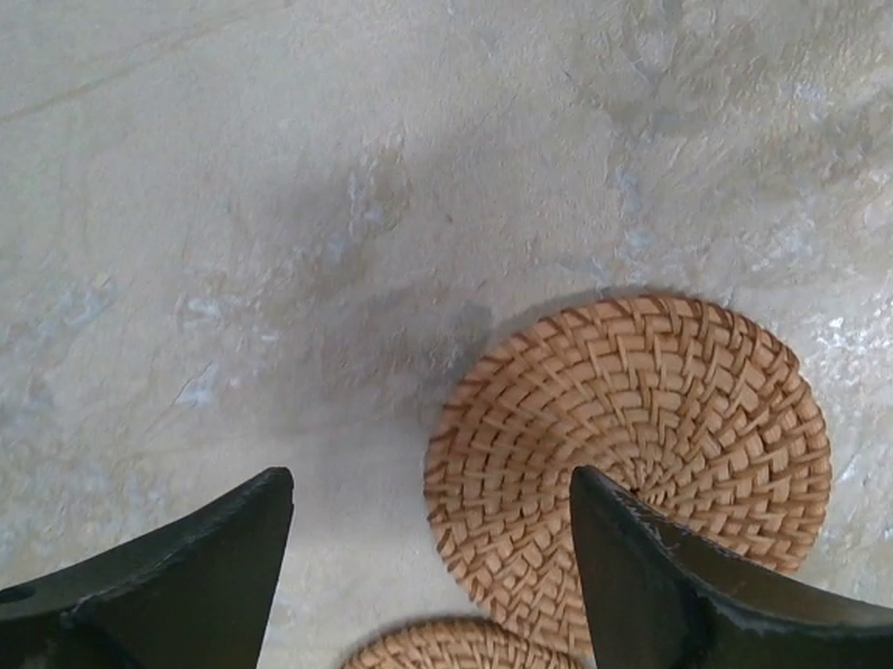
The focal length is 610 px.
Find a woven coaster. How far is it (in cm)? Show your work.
Position in the image: (671, 395)
Edges: (435, 538), (809, 387)
Span in the image = √((809 − 435)² + (538 − 387)²) = 403 px
Real span ≈ 10.7 cm
Distance from the camera = focal length × real span ÷ span in the image = 610 × 10.7 ÷ 403 = 16.2 cm
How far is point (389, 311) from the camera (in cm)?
15.5
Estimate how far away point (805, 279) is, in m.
0.148
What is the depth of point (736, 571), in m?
0.083
